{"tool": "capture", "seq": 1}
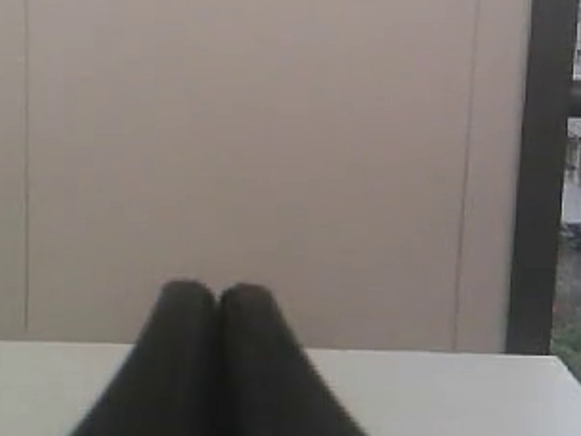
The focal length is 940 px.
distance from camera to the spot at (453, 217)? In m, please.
around 0.888m
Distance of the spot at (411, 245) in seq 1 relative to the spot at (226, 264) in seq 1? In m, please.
around 0.172m
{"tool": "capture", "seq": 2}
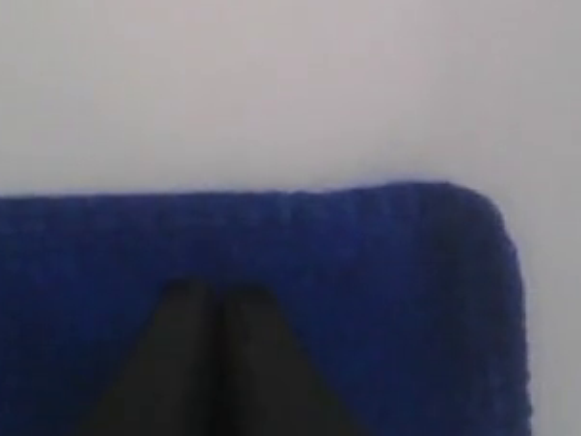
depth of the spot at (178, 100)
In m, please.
around 0.129m
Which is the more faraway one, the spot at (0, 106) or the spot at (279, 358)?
the spot at (0, 106)
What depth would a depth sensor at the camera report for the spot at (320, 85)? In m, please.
around 0.132m
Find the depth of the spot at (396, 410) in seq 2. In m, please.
around 0.132m
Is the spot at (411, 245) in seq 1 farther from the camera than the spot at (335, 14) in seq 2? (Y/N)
Y
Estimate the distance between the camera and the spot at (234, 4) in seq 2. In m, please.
around 0.130m
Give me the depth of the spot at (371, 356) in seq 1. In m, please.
around 0.776m
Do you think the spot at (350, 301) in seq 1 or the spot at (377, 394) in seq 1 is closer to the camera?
the spot at (377, 394) in seq 1
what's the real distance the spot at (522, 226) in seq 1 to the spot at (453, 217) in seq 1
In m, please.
around 0.062m
